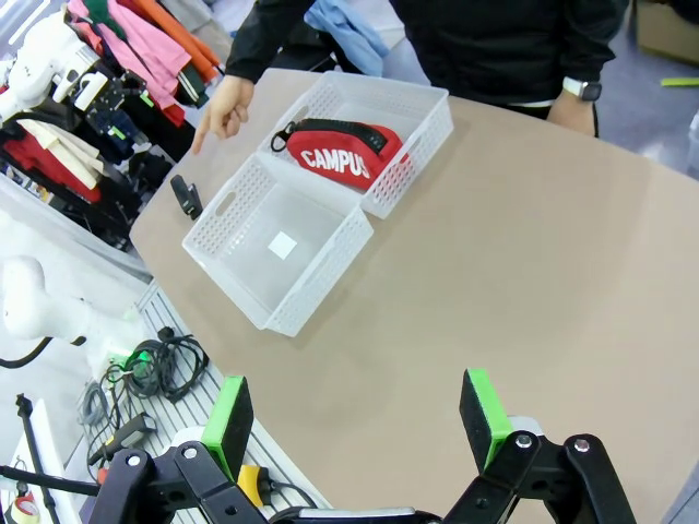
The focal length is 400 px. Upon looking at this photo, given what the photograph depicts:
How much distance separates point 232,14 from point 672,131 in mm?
4764

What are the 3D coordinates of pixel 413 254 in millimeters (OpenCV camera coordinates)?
(85, -20, 525)

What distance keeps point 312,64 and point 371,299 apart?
188.1 cm

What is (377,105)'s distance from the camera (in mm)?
676

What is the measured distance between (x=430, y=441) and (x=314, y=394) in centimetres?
16.7

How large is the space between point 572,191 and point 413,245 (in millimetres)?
228

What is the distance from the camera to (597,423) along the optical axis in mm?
330

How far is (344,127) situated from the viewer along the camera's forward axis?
545 mm

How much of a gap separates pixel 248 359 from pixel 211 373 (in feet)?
0.87

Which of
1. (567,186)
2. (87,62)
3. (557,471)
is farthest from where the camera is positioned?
(87,62)

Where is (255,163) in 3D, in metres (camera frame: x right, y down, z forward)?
(-0.171, -0.194, 0.690)

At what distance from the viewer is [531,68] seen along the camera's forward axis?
0.55 m

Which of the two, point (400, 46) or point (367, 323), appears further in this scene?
point (400, 46)

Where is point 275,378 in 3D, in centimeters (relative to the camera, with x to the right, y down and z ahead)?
(-10.4, 15.2, 53.9)

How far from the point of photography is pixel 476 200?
515 millimetres

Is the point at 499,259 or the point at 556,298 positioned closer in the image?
the point at 556,298

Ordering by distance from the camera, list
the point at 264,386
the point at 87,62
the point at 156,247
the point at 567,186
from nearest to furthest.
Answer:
the point at 567,186 → the point at 264,386 → the point at 87,62 → the point at 156,247

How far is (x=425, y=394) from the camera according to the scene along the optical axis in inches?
17.14

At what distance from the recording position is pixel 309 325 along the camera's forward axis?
55.1 cm

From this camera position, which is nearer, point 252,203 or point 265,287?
point 265,287

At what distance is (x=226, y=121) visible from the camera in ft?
2.26

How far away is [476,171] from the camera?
21.03 inches

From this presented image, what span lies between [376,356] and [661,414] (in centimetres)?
34.5
